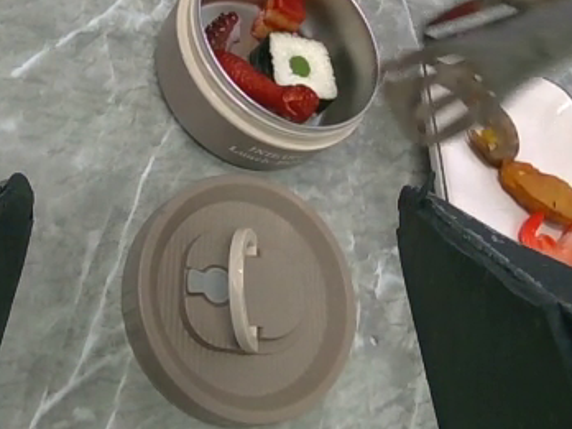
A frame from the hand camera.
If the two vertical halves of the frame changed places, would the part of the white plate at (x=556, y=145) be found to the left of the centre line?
yes
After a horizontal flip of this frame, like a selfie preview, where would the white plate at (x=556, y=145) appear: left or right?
left
